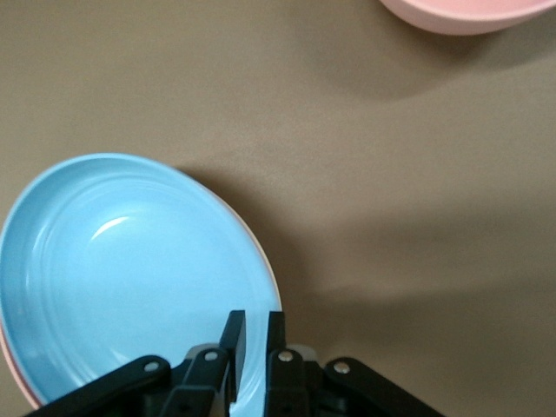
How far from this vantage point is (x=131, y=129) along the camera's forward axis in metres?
0.244

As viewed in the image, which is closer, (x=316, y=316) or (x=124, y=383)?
(x=124, y=383)

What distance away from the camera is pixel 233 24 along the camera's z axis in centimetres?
22.7

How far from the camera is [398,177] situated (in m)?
0.211

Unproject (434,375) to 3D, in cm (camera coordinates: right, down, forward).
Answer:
(9.8, 10.5, 21.1)

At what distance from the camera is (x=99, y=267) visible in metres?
0.227

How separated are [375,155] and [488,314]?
0.119 metres

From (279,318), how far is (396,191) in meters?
0.114

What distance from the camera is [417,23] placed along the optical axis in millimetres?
170

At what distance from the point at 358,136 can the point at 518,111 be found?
3.68 inches

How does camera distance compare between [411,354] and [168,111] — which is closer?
[411,354]

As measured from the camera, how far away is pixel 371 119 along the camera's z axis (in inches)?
8.35

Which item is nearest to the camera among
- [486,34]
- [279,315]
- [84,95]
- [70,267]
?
[279,315]

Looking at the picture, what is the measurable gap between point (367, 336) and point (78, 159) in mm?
207

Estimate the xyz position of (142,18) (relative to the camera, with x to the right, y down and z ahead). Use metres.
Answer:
(-0.099, -0.138, 0.240)

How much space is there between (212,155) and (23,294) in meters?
0.154

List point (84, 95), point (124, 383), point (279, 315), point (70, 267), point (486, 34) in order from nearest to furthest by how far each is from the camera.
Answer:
1. point (124, 383)
2. point (279, 315)
3. point (486, 34)
4. point (70, 267)
5. point (84, 95)

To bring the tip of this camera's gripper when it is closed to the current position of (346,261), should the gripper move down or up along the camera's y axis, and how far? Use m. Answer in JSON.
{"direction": "up", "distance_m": 0.026}

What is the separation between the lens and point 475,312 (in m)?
0.205

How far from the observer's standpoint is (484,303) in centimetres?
20.4

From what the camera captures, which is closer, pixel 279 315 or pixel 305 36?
pixel 279 315

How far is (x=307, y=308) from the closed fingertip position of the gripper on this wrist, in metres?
0.067

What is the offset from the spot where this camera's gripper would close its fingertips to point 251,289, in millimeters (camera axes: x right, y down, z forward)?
(-6, -12, 38)

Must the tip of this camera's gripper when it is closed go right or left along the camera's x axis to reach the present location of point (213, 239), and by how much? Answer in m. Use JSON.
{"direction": "left", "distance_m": 0.031}

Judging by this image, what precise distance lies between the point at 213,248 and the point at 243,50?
0.134 m

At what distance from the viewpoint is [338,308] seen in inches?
8.69

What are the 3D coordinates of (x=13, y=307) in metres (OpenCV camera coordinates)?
(-0.172, 0.063, 0.215)
